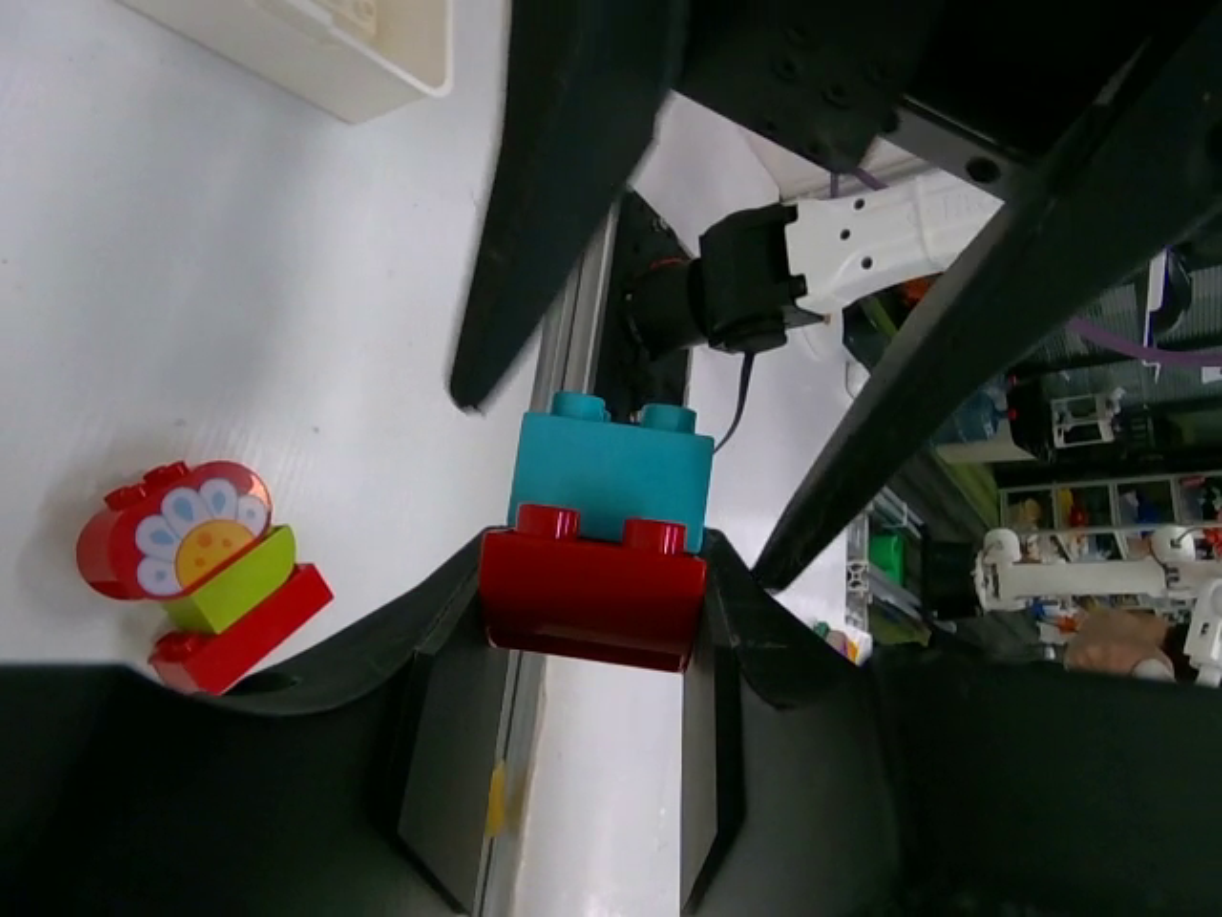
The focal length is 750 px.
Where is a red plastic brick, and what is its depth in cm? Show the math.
Pixel: (562, 593)
Edge pixels: (480, 572), (701, 601)
Span in the image = √((701 − 480)² + (601 − 572)²) = 223 px
Real span ≈ 3.2 cm
Distance from the camera = focal length × real span ÷ span in the image = 750 × 3.2 ÷ 223 = 10.8 cm
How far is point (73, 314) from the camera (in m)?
0.28
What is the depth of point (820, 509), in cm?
11.0
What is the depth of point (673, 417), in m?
0.12
